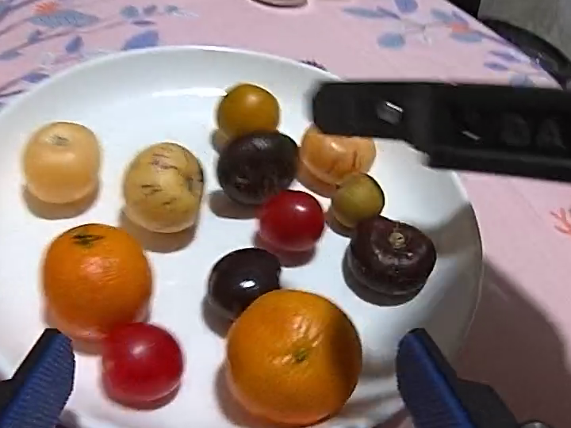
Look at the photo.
Q1. When the white plate at pixel x=146, y=97 is dragged toward the photo's centre, which side of it leads, left or right?
A1. right

Q2. Hooking the white plate at pixel x=146, y=97 and towing it leftward across the picture would take it which way, away from the centre or toward the centre?
A2. away from the centre

